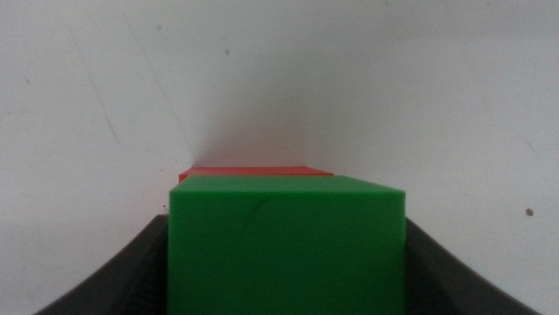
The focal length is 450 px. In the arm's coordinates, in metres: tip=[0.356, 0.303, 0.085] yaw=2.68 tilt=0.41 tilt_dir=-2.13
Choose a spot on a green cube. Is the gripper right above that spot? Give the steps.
Green cube: pixel (286, 245)
Where the gripper would land: (276, 254)
Error right in the picture ≈ 0.000 m
Error up in the picture ≈ 0.006 m
Picture right, in the arm's axes = (cos(yaw), sin(yaw)) = (cos(2.68), sin(2.68)) = (-0.895, 0.445)
Picture up, in the arm's axes = (-sin(yaw), cos(yaw)) = (-0.445, -0.895)
Move = error right × picture right + error up × picture up = 0.000 × (-0.895, 0.445) + 0.006 × (-0.445, -0.895) = (-0.003, -0.005) m
Target = tip + move = (0.356, 0.303) + (-0.003, -0.005) = (0.353, 0.298) m
Length of the move = √((-0.003)² + (-0.005)²) = 0.006 m
Lined up (within 0.02 m)? 0.006 < 0.02, so yes
